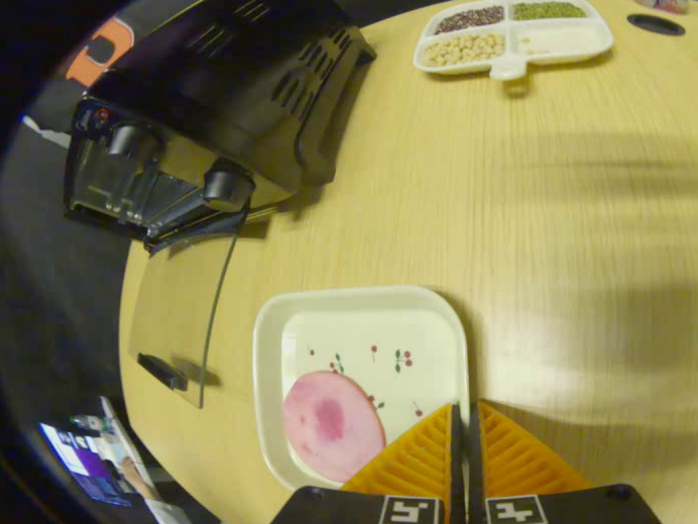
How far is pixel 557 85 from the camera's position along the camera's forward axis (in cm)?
14.4

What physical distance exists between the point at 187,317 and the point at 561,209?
15.78 inches

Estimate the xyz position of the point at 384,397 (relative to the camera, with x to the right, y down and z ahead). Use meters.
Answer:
(0.015, 0.080, 0.156)

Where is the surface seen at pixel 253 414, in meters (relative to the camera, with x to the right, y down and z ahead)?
(-0.090, 0.135, 0.232)

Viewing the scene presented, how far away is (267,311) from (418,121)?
0.576ft

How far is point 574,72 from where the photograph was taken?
5.44 inches

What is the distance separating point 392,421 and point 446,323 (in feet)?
0.219

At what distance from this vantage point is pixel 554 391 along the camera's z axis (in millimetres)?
105

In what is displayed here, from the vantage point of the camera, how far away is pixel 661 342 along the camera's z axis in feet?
0.263

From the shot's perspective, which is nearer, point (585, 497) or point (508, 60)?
point (585, 497)

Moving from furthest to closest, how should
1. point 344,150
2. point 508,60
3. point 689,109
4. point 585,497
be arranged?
point 344,150, point 508,60, point 689,109, point 585,497

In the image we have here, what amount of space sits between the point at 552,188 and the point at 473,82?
119mm

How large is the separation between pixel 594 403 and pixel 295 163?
0.228 metres

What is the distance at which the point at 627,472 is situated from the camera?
0.069 meters

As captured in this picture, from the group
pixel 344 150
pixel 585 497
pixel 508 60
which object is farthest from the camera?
pixel 344 150

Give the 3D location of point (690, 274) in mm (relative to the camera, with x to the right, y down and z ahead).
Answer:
(139, 3, 77)

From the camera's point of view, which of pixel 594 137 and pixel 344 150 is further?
pixel 344 150

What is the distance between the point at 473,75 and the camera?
0.187 m

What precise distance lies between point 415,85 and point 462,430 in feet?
0.866

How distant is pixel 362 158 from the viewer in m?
0.221

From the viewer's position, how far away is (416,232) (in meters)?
0.172

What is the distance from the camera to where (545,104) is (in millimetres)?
145
